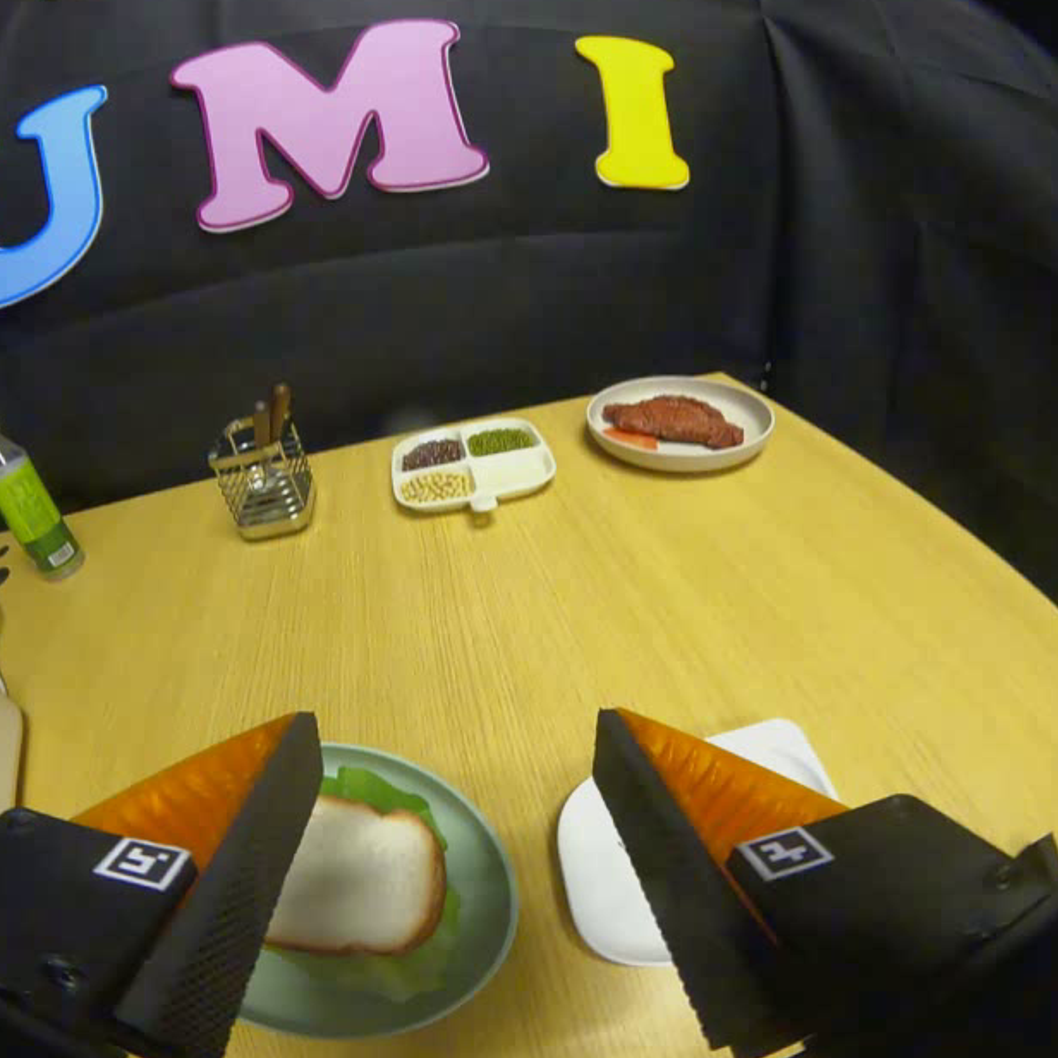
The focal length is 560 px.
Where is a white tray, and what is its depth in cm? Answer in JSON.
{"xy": [504, 476], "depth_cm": 50.9}
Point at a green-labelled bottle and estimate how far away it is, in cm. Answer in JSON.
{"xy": [7, 471], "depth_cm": 44.8}
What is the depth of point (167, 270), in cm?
54.3
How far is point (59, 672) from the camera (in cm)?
36.5
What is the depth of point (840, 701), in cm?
24.6
